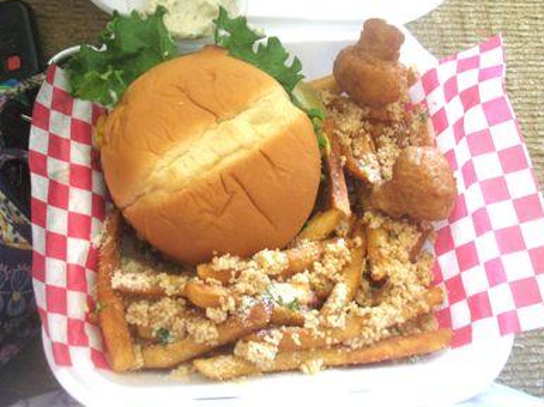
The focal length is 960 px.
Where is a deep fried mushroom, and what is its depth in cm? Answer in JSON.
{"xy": [372, 65], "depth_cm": 46.3}
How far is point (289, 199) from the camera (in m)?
0.444
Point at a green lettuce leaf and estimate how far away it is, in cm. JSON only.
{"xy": [269, 64], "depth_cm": 48.2}
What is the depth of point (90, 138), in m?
0.472
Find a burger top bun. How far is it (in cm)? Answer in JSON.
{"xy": [209, 158], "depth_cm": 43.1}
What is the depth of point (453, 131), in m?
0.482
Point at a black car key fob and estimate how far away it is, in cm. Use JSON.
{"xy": [11, 41], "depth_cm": 58.6}
